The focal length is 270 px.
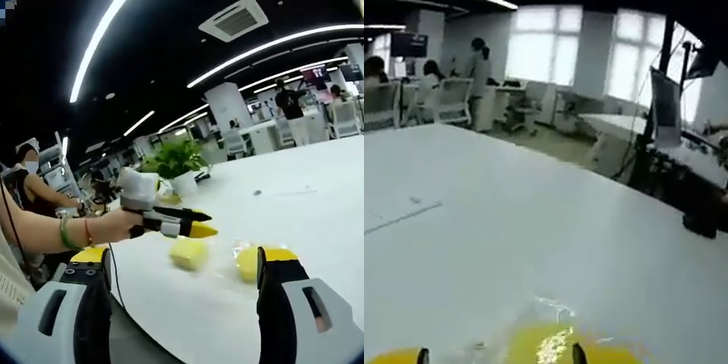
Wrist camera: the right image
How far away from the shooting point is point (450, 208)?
449 millimetres

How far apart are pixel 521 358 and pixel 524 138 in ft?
14.10

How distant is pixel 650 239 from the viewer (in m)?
0.49

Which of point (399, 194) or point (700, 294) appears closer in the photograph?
point (700, 294)

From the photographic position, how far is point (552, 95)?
16.627ft

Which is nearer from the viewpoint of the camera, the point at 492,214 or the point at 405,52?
the point at 492,214

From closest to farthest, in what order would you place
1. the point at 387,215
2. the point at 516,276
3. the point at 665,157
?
the point at 516,276 < the point at 387,215 < the point at 665,157

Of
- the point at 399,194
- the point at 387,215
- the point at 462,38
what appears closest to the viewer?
the point at 387,215

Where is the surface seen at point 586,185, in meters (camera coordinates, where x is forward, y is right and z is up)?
(0.676, 0.103, -0.008)

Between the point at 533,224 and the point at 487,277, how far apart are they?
0.16 metres

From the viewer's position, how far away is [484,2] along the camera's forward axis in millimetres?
5151

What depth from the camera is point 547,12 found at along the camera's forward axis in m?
4.82

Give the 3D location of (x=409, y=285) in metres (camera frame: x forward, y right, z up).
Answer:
(0.271, -0.159, -0.119)

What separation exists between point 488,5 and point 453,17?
1.15 m

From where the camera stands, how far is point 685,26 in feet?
2.09

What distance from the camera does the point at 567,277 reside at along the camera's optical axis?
13.59 inches

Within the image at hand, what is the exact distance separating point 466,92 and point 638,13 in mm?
3508

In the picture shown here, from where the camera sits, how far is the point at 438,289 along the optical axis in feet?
0.91

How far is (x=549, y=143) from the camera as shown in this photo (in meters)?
4.36

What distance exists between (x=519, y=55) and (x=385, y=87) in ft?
12.37

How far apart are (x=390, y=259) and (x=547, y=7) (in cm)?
585.4

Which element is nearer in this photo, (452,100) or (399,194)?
(399,194)

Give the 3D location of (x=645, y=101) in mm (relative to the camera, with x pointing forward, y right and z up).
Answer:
(4409, 1773, 1441)
